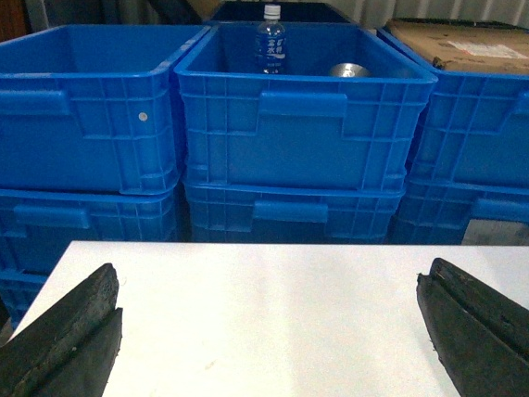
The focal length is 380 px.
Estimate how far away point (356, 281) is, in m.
0.44
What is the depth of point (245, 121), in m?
0.47
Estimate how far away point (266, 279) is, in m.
0.44
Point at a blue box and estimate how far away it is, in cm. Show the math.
Location: (305, 128)
Edges: (183, 102), (421, 109)
Apparent size = √((421 - 183)² + (109 - 102)²) = 238 px
Actual size ≈ 29.1 cm
Distance = focal length × actual size / apparent size = 380 × 29.1 / 238 = 46.5 cm
